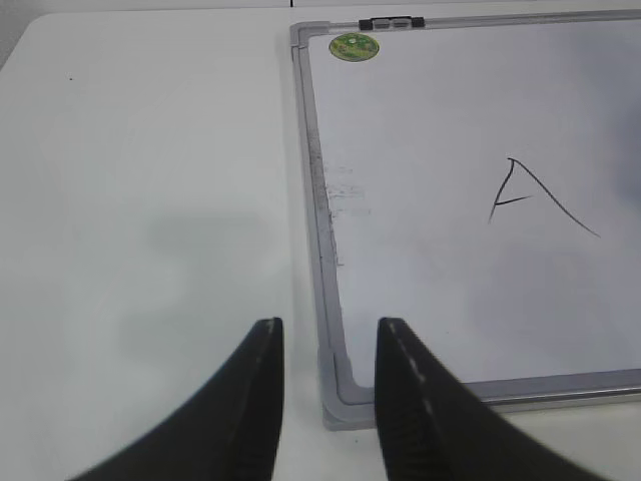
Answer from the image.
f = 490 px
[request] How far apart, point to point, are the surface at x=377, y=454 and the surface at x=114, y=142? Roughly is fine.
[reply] 35 cm
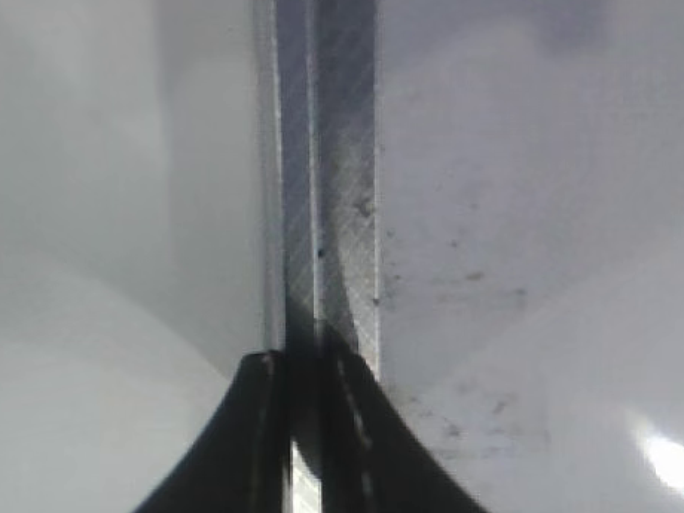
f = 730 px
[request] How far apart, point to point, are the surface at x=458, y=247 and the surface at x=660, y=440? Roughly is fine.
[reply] 6 cm
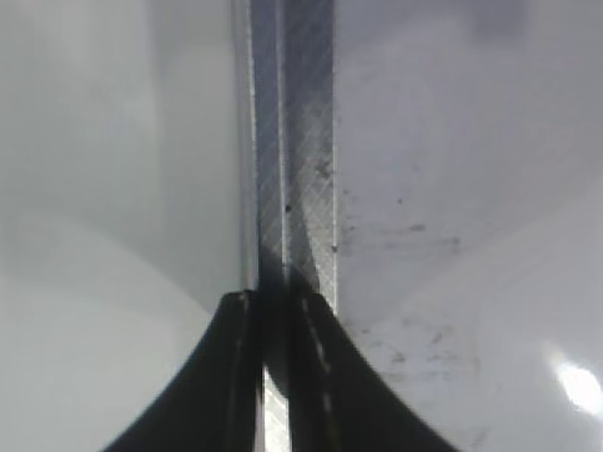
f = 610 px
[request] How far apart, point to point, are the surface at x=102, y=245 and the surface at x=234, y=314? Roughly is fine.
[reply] 3 cm
